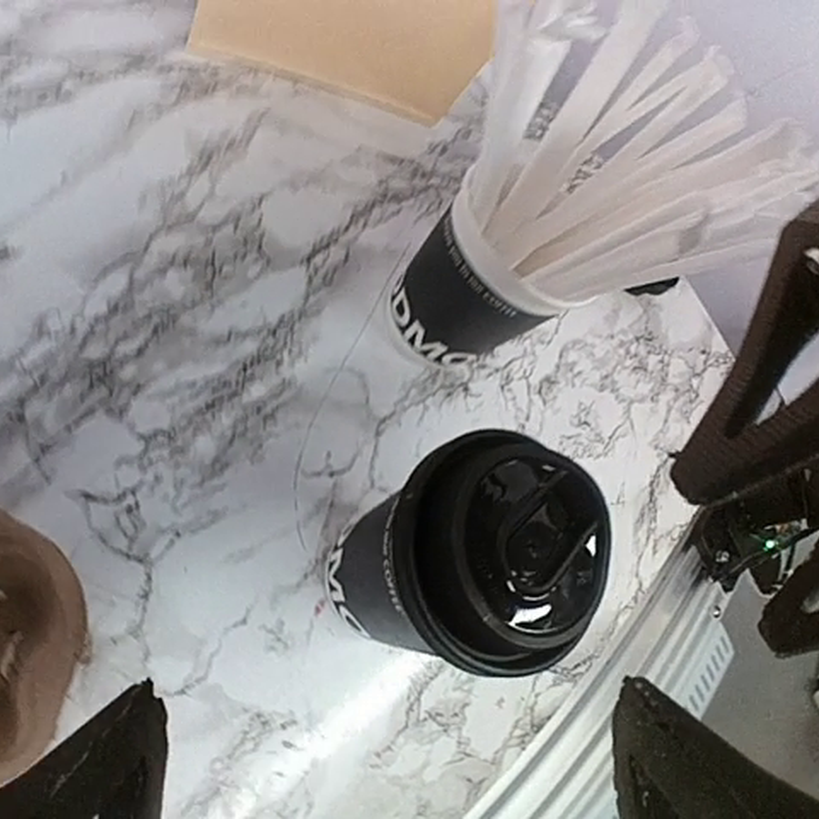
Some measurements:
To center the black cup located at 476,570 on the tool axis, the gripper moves 2.8cm to the right and 2.6cm down.
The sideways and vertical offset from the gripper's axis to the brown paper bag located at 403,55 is 1.3cm to the right and 17.9cm up.
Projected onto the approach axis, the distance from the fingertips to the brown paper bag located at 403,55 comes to 38.1cm.
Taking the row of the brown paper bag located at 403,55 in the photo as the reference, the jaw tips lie below it.
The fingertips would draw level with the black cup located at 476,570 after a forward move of 7.5cm.
